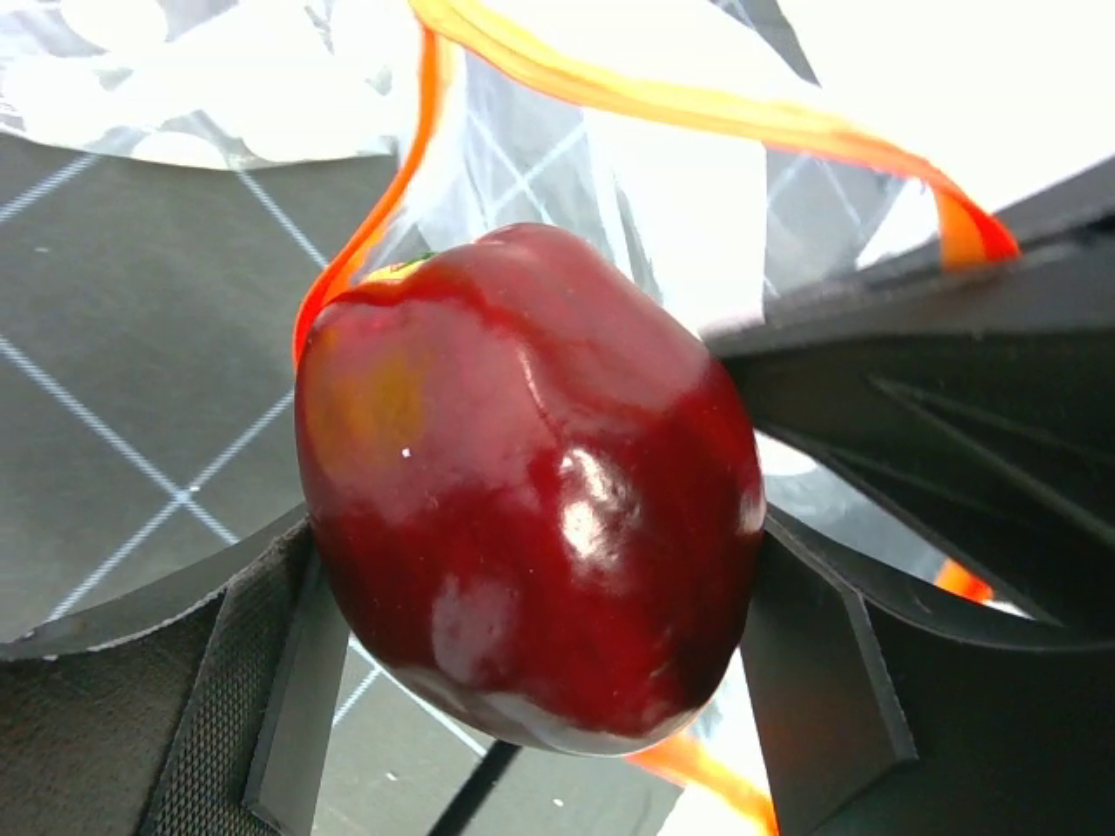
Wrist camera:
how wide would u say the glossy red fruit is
About 7.0 cm.
